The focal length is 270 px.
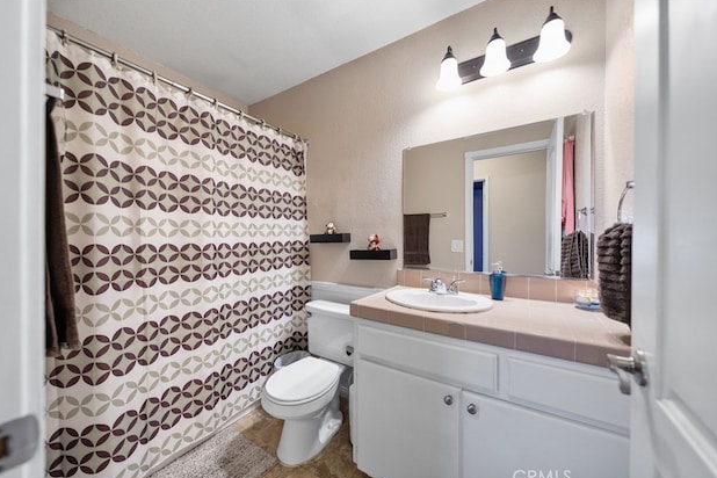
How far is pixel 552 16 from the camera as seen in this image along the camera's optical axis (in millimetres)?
1225

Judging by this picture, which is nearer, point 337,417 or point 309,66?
point 337,417

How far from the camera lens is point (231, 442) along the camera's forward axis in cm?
153

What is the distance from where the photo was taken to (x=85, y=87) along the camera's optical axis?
1.09 m

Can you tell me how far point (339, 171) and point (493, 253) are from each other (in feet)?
3.97

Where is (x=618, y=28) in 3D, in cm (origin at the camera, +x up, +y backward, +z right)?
(83, -107, 103)

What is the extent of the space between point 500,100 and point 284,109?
1.70 m

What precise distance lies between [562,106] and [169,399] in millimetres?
2482

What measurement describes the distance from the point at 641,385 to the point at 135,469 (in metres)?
1.93

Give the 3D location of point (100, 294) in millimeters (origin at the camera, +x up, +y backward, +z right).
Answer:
(-233, -1126, -1093)

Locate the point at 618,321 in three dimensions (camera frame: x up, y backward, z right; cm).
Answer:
(-29, -93, 90)

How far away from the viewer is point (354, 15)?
1.56 metres

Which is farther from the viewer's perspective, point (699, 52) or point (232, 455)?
point (232, 455)

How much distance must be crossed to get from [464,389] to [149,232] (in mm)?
1555

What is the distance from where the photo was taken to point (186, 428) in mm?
1446

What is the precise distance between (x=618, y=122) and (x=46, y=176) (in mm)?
1891

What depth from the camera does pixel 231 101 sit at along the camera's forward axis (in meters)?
2.42

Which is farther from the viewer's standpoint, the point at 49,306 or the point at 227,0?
the point at 227,0

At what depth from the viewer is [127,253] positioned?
1.21 meters

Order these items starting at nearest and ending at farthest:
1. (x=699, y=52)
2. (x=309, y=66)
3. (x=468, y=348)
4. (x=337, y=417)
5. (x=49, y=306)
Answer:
(x=699, y=52) → (x=49, y=306) → (x=468, y=348) → (x=337, y=417) → (x=309, y=66)

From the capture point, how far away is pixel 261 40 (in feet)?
5.68

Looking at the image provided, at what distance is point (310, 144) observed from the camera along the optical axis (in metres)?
2.21

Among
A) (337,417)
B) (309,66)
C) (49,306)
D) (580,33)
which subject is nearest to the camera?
(49,306)
